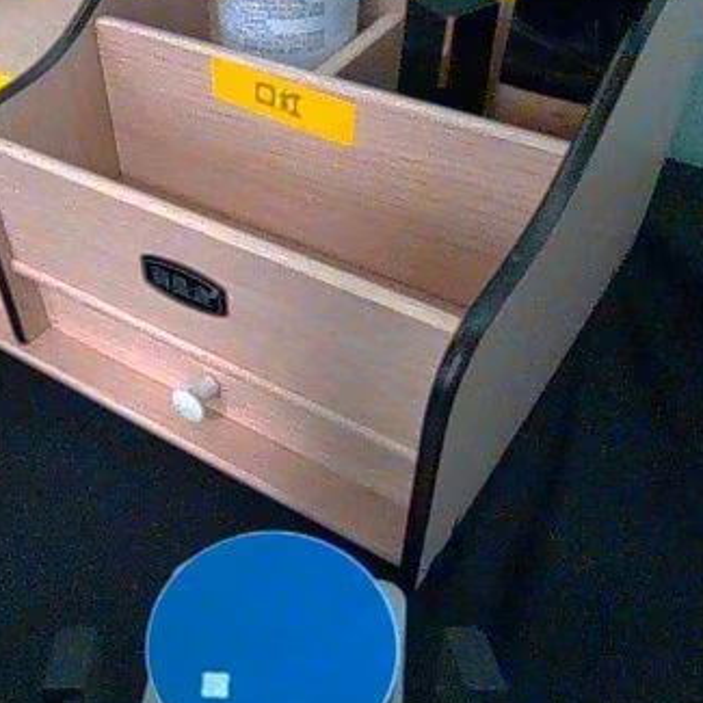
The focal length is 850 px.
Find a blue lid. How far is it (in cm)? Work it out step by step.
Position in the image: (271, 647)
Endpoints: (148, 648), (399, 648)
Size in pixels = 399 - 148 = 251 px
Physical size ≈ 5.2 cm
Distance from the camera = focal length · physical size / size in pixels = 850 · 5.2 / 251 = 17.6 cm
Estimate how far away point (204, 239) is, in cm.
22.1
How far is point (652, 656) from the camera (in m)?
0.225
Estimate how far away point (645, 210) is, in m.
0.324
